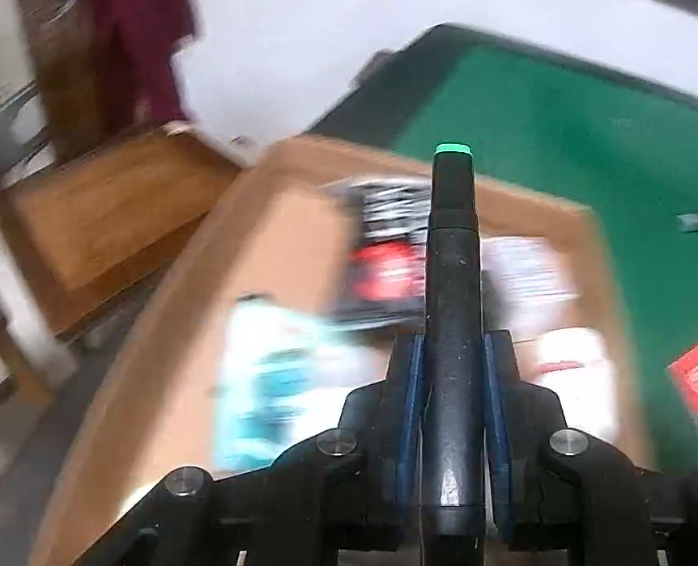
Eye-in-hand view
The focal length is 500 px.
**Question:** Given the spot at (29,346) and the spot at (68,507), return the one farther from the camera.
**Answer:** The spot at (29,346)

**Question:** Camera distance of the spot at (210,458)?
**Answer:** About 17.8 centimetres

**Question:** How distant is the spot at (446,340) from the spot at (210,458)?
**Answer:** About 11.7 centimetres

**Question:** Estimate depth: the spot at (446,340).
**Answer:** About 10.8 centimetres

